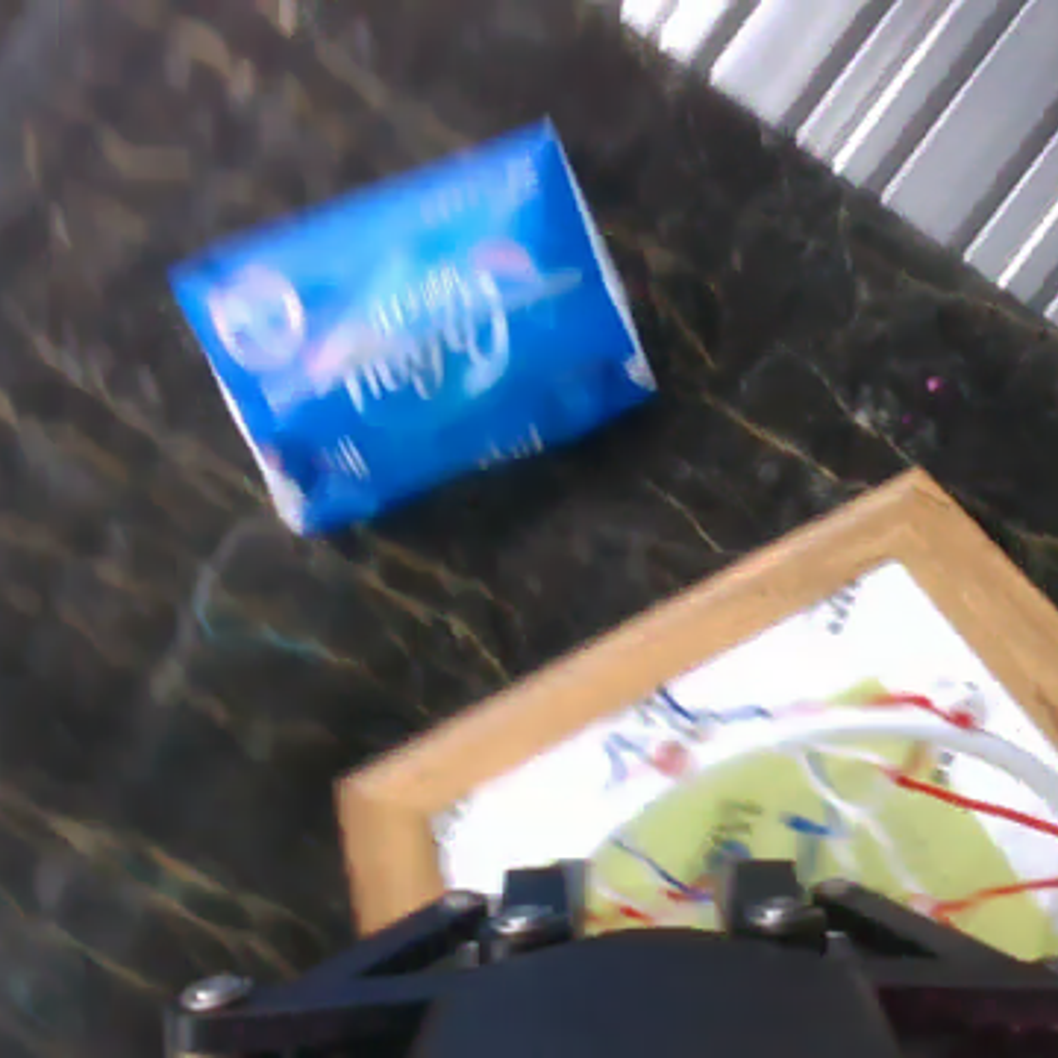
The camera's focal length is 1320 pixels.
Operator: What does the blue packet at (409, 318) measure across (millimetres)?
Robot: Something like 142 mm.
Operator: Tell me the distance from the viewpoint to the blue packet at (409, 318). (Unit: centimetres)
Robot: The camera is 46 cm from the blue packet at (409, 318).
